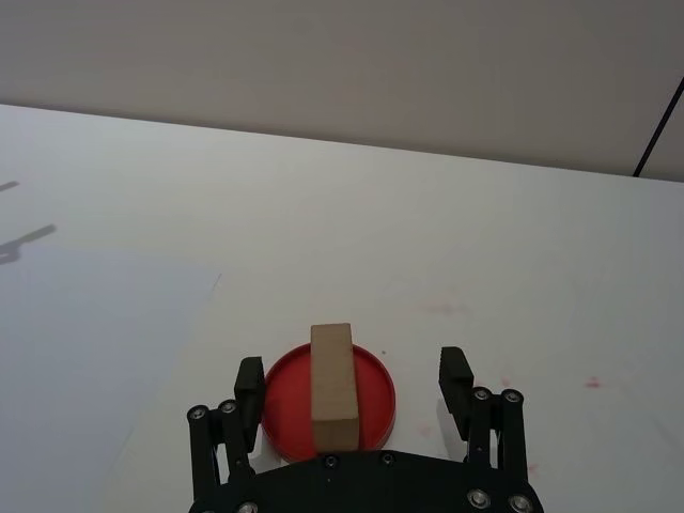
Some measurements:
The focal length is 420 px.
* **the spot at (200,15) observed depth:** 36.0cm
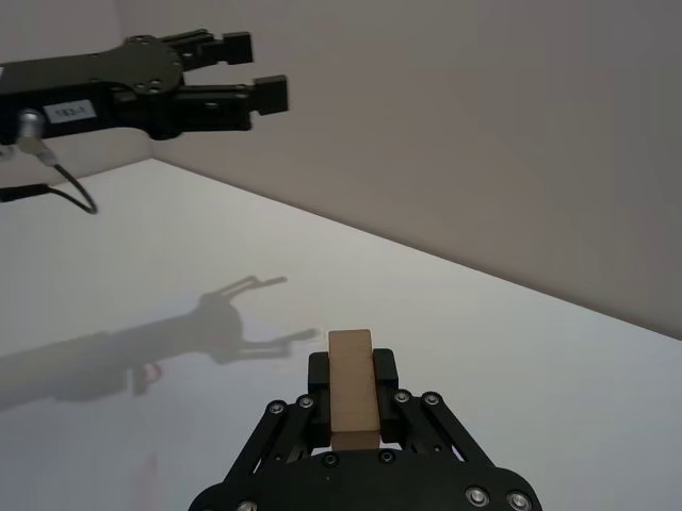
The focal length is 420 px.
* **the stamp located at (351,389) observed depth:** 15.2cm
